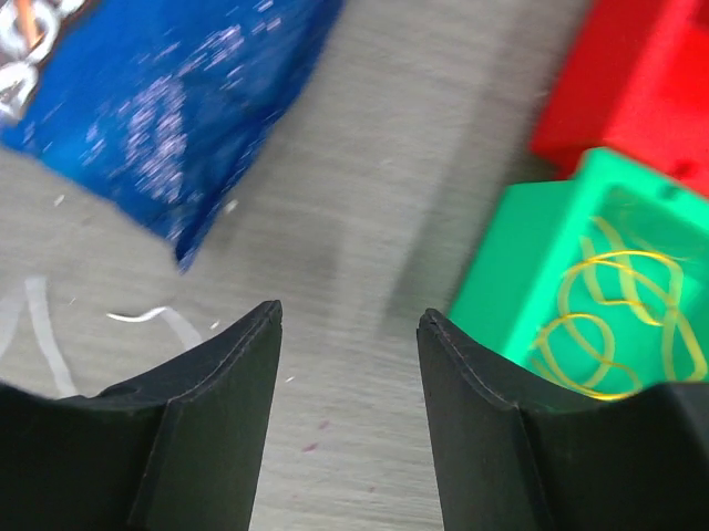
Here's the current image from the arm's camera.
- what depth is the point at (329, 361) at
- Its depth is about 9.3 in.
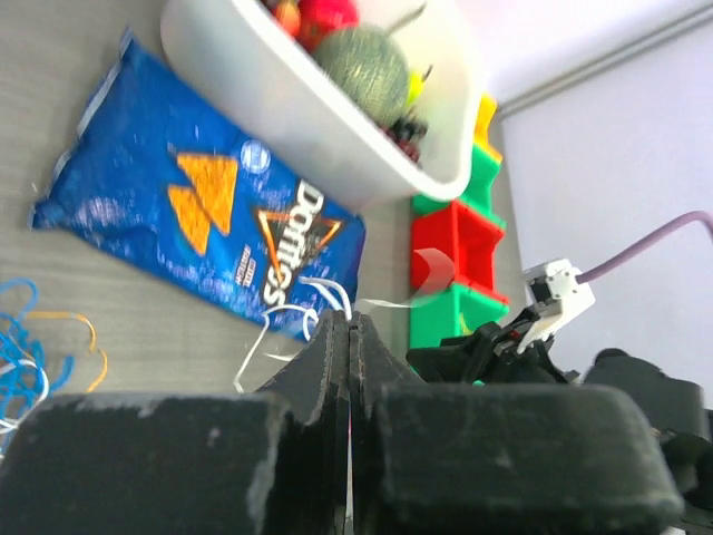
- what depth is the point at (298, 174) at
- Its depth is about 18.3 in.
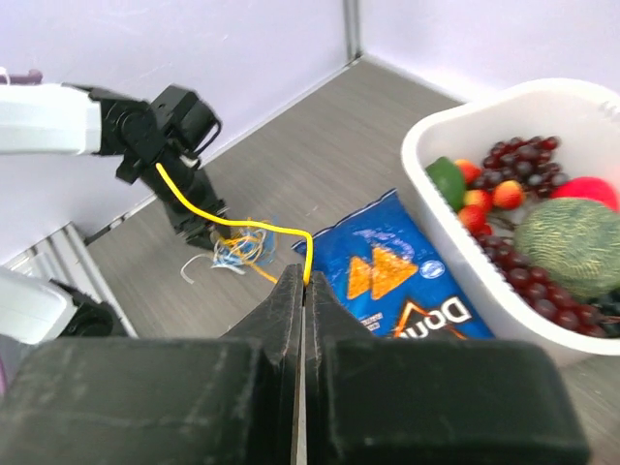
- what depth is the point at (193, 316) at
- Its depth is about 21.7 in.
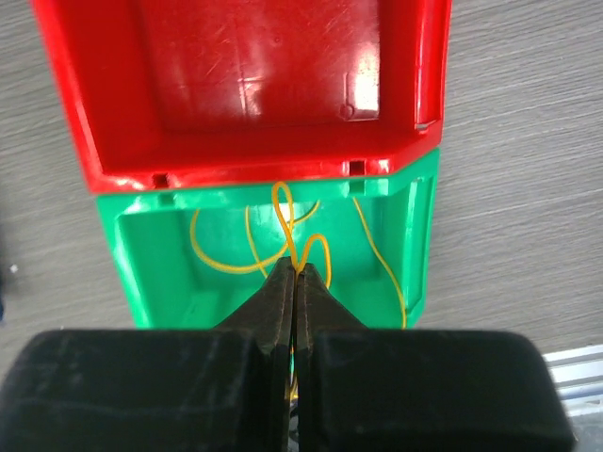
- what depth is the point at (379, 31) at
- Its depth is about 8.2 in.
